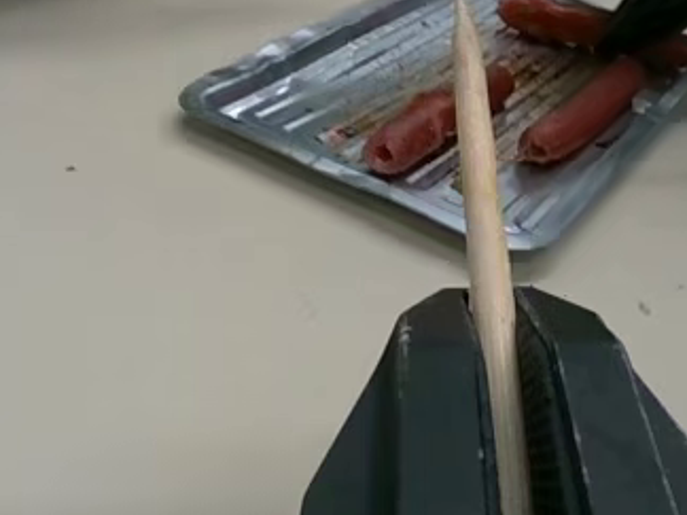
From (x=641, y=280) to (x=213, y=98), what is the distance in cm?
15.3

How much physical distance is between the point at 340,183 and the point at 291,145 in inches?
0.84

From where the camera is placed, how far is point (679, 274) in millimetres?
242

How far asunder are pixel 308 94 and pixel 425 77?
0.05 m

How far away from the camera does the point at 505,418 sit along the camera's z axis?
7.8 cm

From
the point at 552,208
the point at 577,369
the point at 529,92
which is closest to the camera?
the point at 577,369

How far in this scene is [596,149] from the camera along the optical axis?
0.965ft

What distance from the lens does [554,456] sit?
67 millimetres

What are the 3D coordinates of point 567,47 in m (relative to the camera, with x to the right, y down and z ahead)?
(0.100, -0.094, 0.369)

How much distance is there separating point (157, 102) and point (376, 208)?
3.94 inches

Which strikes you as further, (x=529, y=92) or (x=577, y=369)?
(x=529, y=92)

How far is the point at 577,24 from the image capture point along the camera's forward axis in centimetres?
36.1

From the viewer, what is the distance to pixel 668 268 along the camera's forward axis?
0.24m

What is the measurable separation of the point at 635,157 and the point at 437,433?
0.26m

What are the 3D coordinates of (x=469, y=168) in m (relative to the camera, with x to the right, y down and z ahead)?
(0.018, -0.013, 0.119)

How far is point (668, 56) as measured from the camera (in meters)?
0.36

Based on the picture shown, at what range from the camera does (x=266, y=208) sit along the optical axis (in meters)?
0.26

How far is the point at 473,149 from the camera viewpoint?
0.12 metres

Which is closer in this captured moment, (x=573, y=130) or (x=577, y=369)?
(x=577, y=369)

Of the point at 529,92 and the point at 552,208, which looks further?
the point at 529,92

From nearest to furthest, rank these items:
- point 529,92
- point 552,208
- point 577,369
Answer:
point 577,369, point 552,208, point 529,92

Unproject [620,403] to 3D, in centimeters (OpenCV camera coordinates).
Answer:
(2.3, 1.2, 6.9)

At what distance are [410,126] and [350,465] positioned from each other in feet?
0.70
